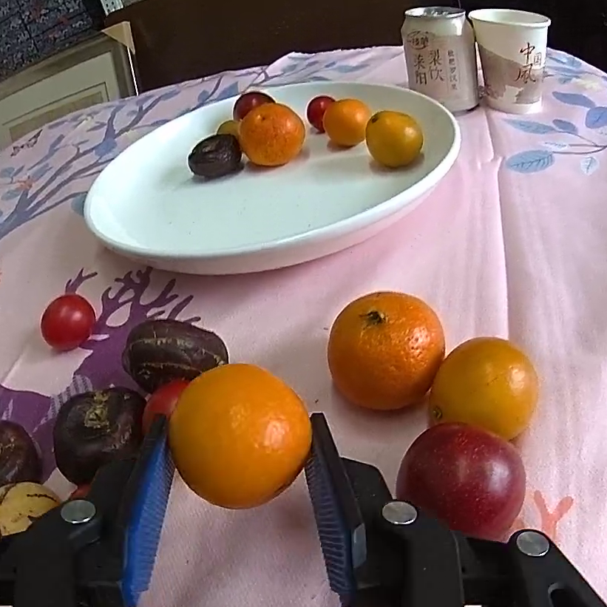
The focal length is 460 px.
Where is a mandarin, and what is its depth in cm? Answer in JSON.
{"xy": [386, 350], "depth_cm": 14.7}
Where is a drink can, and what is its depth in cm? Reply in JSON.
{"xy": [439, 58], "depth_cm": 30.3}
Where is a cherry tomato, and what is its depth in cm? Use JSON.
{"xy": [68, 322], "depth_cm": 22.8}
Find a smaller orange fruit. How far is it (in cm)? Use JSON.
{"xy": [483, 387], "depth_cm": 12.7}
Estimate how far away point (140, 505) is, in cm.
7.8
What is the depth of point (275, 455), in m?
0.098
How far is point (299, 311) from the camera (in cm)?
21.7
